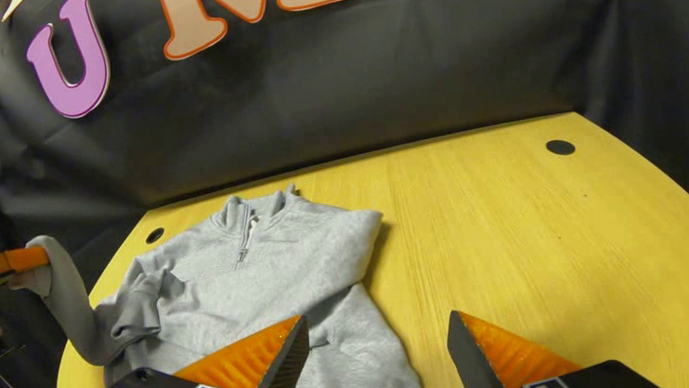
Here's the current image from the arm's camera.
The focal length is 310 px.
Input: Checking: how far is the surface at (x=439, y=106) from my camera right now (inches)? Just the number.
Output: 20.3
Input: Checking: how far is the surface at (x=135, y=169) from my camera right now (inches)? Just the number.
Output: 22.4
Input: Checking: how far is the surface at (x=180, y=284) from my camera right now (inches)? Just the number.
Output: 15.9
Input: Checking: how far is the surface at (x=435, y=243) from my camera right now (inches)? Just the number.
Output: 13.4
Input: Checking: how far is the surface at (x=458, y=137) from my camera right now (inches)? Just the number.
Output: 21.2
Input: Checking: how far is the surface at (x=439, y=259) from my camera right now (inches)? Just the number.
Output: 12.5
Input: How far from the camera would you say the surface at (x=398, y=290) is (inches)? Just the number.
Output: 11.8
